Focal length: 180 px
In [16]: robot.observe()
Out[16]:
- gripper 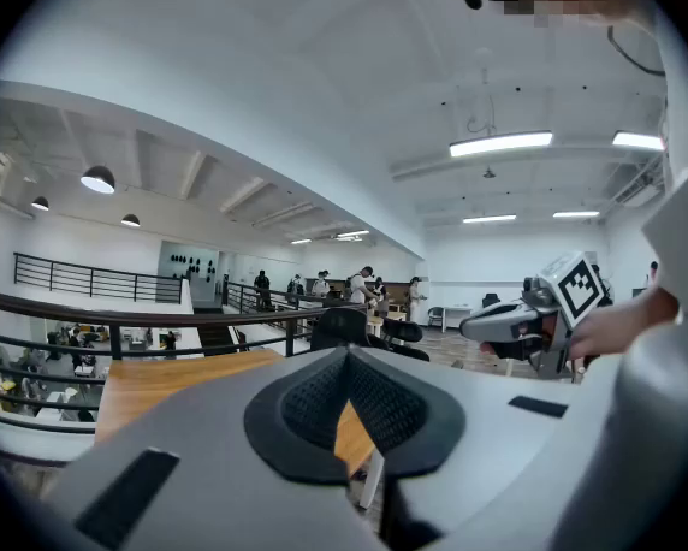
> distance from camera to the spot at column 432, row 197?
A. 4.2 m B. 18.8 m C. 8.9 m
A
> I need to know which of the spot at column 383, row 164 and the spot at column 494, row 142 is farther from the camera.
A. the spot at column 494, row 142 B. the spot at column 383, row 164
B
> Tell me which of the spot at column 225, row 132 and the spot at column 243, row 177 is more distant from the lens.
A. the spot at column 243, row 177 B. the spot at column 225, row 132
A
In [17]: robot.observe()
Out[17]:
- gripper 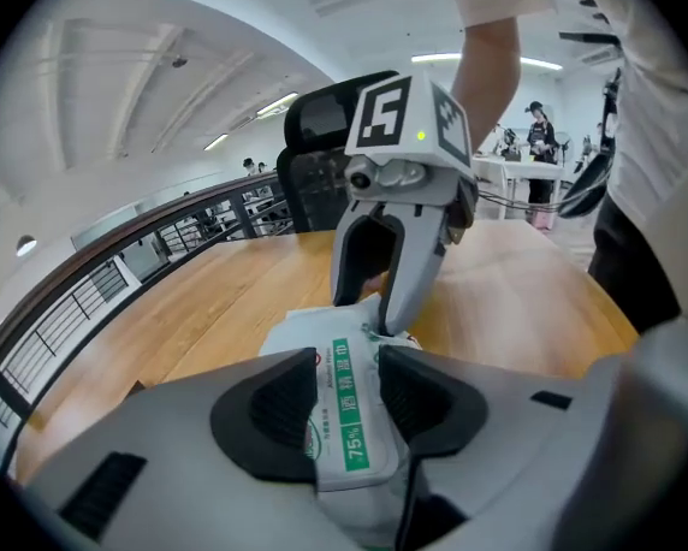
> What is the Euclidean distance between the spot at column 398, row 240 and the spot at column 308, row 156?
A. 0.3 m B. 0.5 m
B
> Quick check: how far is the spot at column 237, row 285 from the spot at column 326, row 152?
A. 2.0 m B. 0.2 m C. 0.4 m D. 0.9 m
C
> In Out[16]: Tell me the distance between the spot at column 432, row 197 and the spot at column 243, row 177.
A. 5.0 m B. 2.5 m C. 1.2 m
A
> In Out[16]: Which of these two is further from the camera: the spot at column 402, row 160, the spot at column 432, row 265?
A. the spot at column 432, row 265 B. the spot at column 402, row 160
A
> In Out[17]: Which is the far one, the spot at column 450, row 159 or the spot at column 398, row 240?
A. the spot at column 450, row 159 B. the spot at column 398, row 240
B
